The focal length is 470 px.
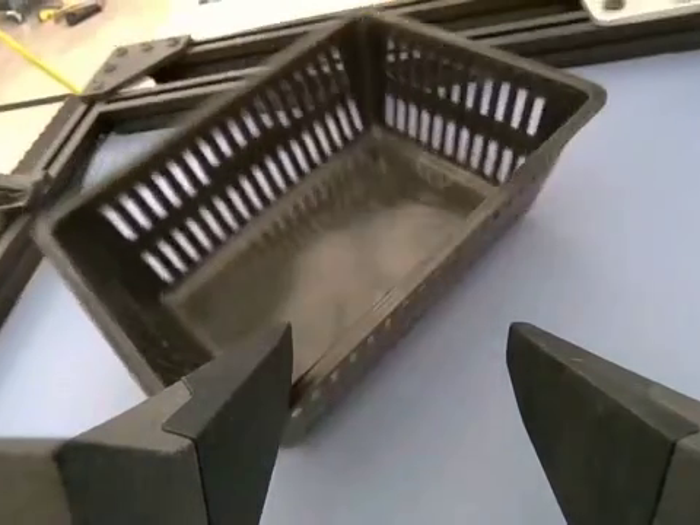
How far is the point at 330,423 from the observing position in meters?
0.144

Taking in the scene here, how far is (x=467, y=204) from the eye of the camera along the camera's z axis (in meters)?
0.185

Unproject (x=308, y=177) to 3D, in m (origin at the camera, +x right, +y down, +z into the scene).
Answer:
(-0.019, -0.039, 0.216)

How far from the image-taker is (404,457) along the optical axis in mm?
133

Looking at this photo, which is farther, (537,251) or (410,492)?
(537,251)

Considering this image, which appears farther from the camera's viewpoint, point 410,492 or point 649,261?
point 649,261

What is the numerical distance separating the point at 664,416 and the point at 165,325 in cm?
16.2

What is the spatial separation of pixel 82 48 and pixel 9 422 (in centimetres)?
285.7

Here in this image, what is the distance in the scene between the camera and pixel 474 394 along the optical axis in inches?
5.50

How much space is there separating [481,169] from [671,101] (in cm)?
8.7

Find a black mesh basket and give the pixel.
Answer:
(321,248)

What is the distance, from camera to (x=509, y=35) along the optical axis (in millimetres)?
234

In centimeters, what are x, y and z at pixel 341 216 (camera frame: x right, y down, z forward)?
(-0.3, -1.9, 19.7)

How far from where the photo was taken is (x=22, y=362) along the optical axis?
18.8cm

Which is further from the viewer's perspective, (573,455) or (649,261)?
(649,261)

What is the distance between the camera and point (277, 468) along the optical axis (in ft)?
0.458

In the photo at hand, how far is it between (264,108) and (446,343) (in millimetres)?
116

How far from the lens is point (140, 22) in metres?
2.488
